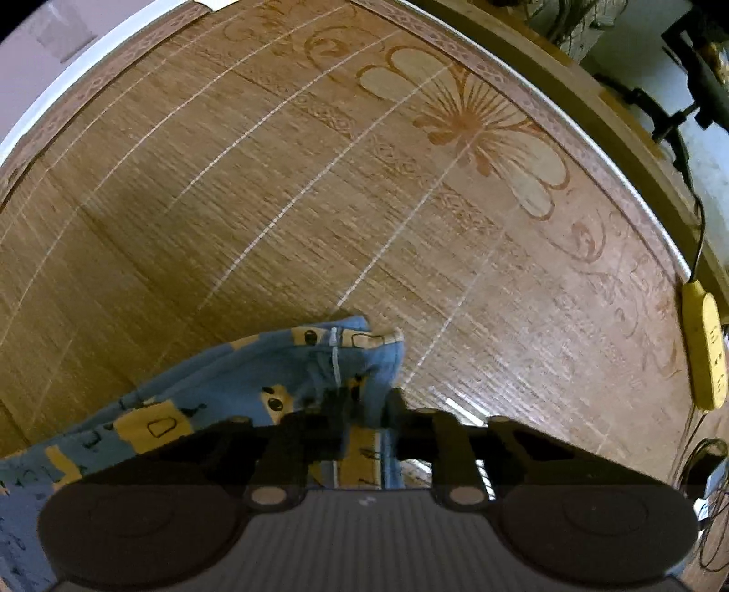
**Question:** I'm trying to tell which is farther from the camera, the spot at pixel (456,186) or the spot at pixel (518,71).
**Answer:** the spot at pixel (518,71)

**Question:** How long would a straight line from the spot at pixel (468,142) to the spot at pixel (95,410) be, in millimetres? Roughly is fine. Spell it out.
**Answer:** three hundred fourteen millimetres

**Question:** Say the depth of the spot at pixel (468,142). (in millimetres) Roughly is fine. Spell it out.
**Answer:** two hundred twenty-five millimetres

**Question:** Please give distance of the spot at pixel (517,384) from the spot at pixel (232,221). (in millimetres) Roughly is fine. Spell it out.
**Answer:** two hundred five millimetres

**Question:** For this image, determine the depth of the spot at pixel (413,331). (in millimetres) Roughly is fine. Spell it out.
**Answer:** one hundred ninety-five millimetres

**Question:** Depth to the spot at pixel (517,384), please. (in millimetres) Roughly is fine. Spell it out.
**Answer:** two hundred three millimetres

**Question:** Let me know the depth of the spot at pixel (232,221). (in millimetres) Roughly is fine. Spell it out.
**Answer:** one hundred eighty-three millimetres

